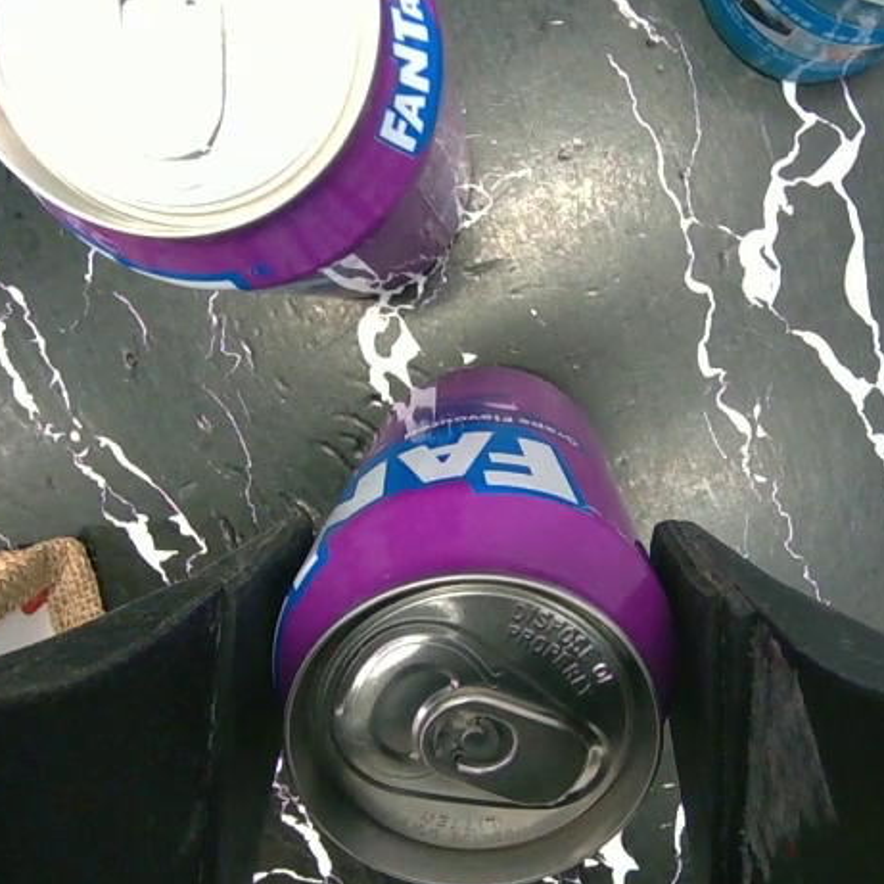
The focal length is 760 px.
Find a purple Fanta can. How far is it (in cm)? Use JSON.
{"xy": [474, 635], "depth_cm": 9.7}
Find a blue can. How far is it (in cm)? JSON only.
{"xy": [802, 31], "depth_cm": 17.1}
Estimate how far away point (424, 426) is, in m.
0.146
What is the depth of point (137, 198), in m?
0.095
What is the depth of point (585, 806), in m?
0.105
